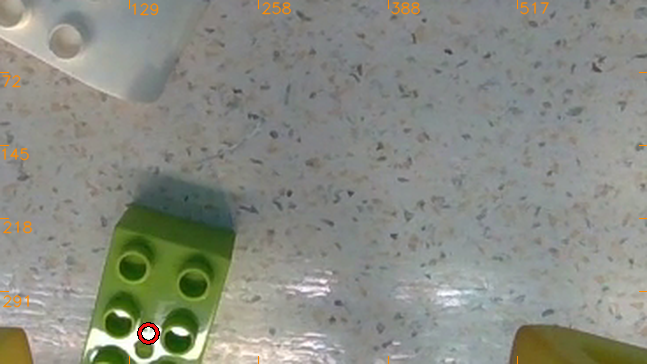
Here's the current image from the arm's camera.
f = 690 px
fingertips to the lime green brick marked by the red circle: 10 cm
